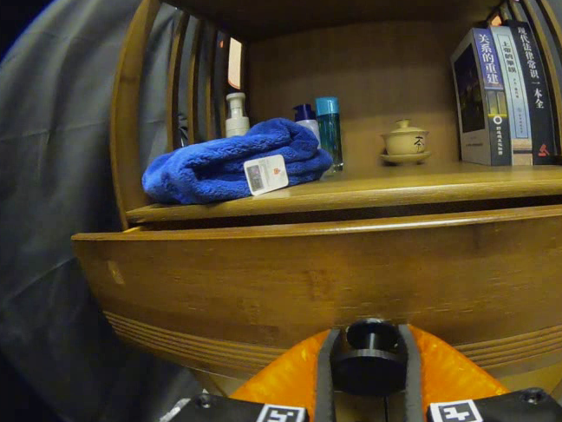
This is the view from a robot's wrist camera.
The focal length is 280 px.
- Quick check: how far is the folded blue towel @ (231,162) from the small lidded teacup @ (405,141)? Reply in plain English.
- The straight-line distance between the folded blue towel @ (231,162) and the small lidded teacup @ (405,141) is 315 mm.
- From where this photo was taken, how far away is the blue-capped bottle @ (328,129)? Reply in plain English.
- From the viewpoint of this photo, the blue-capped bottle @ (328,129) is 468 mm away.
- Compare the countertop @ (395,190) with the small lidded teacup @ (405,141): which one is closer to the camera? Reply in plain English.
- Between the countertop @ (395,190) and the small lidded teacup @ (405,141), the one that comes first in depth is the countertop.
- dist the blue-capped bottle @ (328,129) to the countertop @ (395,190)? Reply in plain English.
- A straight line from the blue-capped bottle @ (328,129) to the countertop @ (395,190) would be 302 mm long.
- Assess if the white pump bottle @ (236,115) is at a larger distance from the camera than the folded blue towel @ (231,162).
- Yes
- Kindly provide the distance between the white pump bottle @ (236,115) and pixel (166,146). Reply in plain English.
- The segment joining the white pump bottle @ (236,115) and pixel (166,146) has a length of 170 mm.
